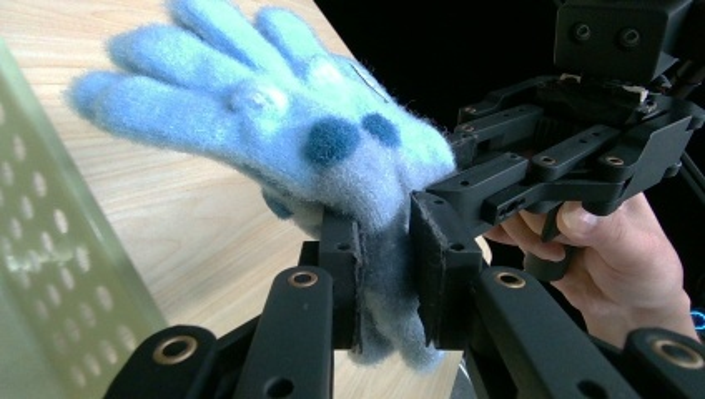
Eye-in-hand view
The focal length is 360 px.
depth of the basket wall @ (50, 250) ... 12.9 centimeters
depth offset the spot at pixel (519, 140) relative to the spot at pixel (373, 283) ... 8.0 centimeters
the spot at pixel (574, 142)–the spot at pixel (373, 283) distance ... 10.1 centimeters
the spot at pixel (165, 55) observed depth ... 8.3 centimeters
